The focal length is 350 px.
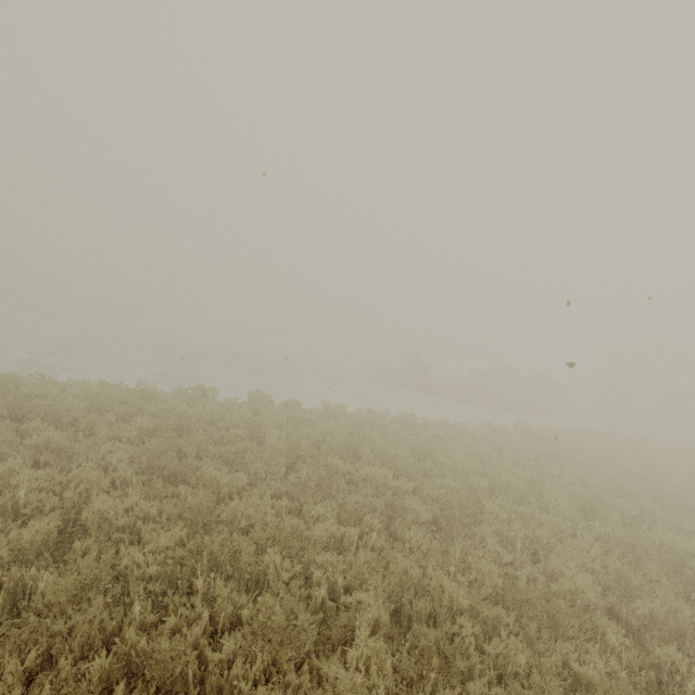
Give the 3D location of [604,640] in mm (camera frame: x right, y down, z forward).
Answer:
(3438, 3918, 4652)

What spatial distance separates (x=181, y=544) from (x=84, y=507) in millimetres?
1817

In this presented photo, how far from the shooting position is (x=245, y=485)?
6.89m

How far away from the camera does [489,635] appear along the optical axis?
14.6 ft

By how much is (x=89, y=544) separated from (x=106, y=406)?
5.97 meters

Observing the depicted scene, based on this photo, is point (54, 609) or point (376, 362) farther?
point (376, 362)

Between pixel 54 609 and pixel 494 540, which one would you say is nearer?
pixel 54 609

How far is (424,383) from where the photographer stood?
2922 centimetres

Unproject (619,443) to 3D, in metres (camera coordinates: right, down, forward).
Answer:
(14.57, 5.15, 18.61)

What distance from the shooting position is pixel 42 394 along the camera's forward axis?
30.1ft

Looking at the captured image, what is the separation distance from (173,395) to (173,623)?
8.93 m

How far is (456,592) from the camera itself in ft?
14.5

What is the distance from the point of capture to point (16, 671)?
2.96 meters

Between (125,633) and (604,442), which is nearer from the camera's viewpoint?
(125,633)

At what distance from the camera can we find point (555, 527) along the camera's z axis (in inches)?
264

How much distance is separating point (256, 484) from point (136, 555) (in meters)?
2.82

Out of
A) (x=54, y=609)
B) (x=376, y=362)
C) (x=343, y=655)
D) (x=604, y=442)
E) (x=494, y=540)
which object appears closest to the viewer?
(x=54, y=609)

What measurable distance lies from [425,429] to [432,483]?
4.98 meters

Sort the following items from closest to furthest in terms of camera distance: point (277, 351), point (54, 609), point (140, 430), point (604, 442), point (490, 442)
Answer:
point (54, 609) → point (140, 430) → point (490, 442) → point (604, 442) → point (277, 351)

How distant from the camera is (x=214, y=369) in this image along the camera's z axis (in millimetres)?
20375
